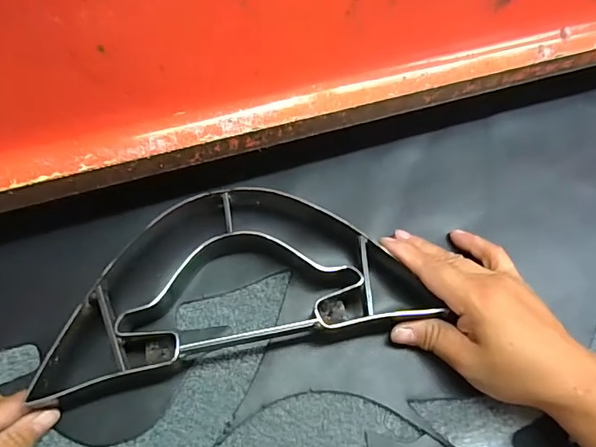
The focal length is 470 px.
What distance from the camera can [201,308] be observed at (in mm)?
348

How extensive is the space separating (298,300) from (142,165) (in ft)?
0.488

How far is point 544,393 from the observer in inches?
11.27

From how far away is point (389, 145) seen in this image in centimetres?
43.0

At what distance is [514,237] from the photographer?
393 mm

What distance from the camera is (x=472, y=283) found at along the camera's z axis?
1.003 ft

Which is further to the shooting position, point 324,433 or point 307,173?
point 307,173

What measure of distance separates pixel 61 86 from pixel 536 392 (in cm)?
34.2

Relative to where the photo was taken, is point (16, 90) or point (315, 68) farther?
point (315, 68)

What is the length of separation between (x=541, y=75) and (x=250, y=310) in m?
0.312

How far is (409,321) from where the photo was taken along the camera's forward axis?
0.332 metres

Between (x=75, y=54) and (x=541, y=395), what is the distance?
34.0 centimetres

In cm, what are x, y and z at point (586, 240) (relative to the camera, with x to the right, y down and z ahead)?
(24.5, 1.4, 39.9)

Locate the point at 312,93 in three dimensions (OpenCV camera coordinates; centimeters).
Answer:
(1.1, -9.7, 35.5)

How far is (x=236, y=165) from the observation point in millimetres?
404

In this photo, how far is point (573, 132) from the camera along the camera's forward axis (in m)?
0.448

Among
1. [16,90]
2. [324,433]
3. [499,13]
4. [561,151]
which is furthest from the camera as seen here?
[561,151]

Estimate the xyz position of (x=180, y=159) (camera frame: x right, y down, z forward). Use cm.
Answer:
(-8.4, -4.6, 33.7)

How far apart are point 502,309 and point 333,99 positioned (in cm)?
18.9

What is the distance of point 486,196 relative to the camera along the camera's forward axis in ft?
1.337

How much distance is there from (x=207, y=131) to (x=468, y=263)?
8.36 inches

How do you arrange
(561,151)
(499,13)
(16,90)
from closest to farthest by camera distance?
(16,90)
(499,13)
(561,151)
